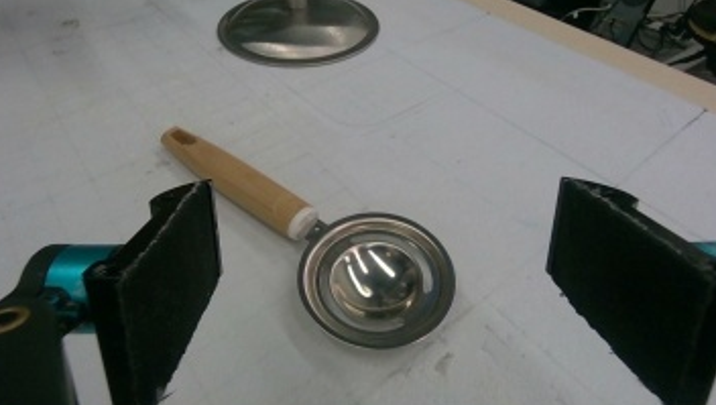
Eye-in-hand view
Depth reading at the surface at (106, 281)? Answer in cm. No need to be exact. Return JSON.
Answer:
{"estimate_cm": 6}
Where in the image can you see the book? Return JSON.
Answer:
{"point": null}
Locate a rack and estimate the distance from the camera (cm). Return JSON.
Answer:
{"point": null, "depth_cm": null}
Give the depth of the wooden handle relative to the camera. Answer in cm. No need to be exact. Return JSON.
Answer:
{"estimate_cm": 23}
